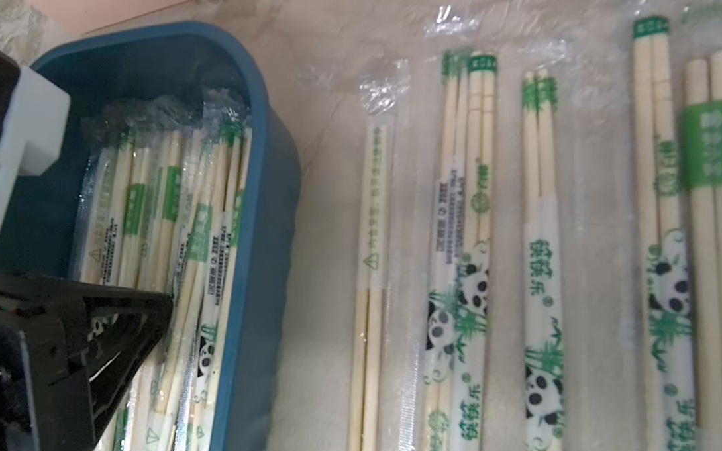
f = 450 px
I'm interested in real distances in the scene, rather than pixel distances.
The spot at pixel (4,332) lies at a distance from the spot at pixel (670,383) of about 0.215 metres.
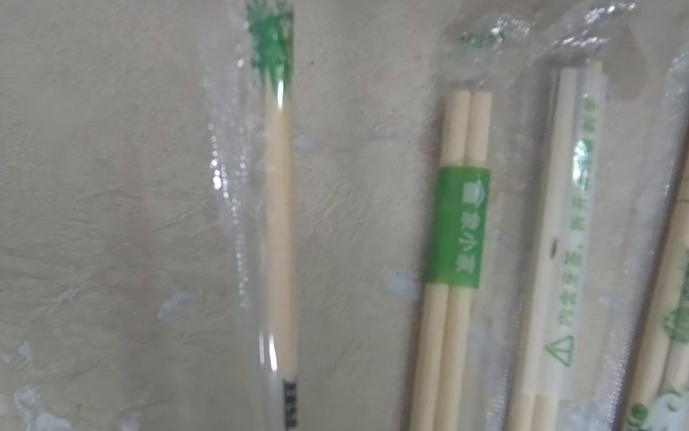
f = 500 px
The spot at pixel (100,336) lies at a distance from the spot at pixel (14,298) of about 0.026 metres.
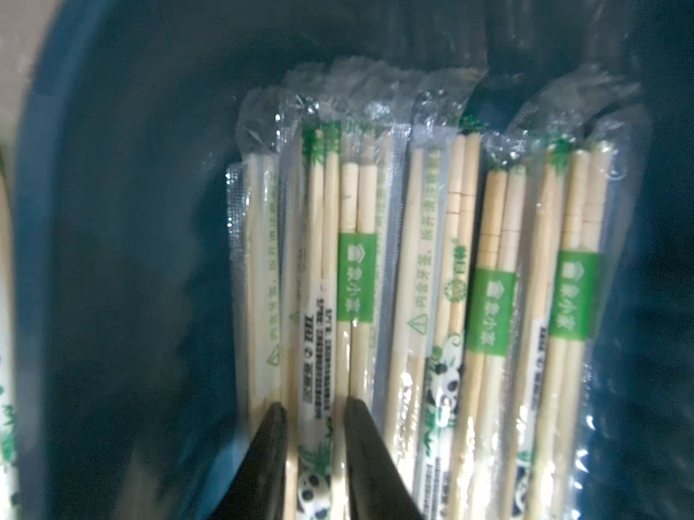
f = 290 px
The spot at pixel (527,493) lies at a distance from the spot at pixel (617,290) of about 0.070 metres.
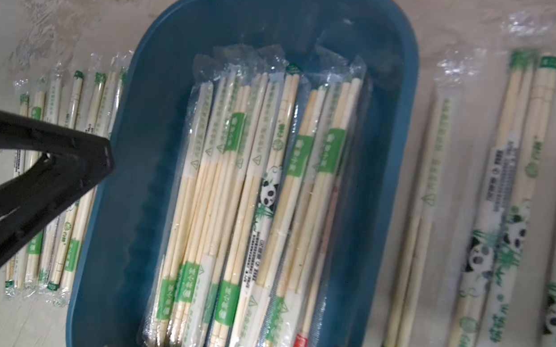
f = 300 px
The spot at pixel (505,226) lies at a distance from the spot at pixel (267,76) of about 0.162 metres.
